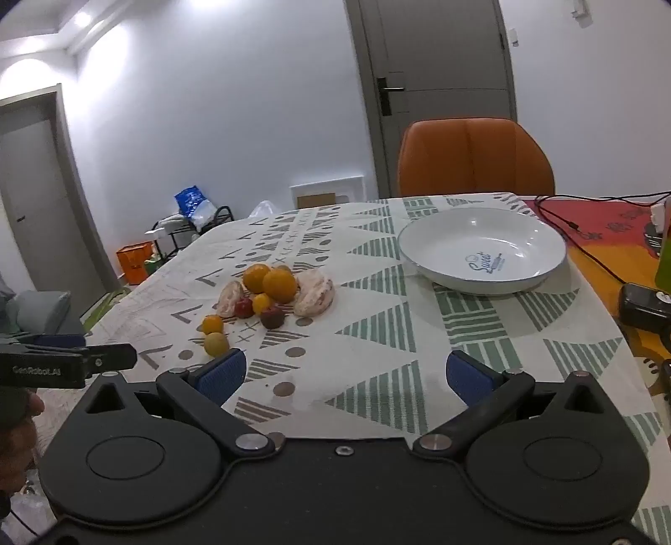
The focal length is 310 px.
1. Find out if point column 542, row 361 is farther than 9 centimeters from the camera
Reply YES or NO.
YES
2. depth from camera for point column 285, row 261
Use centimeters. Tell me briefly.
Seen from the camera, point column 285, row 261 lies at a depth of 44 centimeters.
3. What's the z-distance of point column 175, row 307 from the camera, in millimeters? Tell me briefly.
The range from the camera to point column 175, row 307 is 394 millimeters.
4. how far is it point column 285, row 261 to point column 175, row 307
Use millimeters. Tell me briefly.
Going straight from point column 285, row 261 to point column 175, row 307 covers 174 millimeters.
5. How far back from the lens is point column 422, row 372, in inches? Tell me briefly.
The z-distance from the camera to point column 422, row 372 is 9 inches.
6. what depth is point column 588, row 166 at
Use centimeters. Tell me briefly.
Seen from the camera, point column 588, row 166 lies at a depth of 88 centimeters.
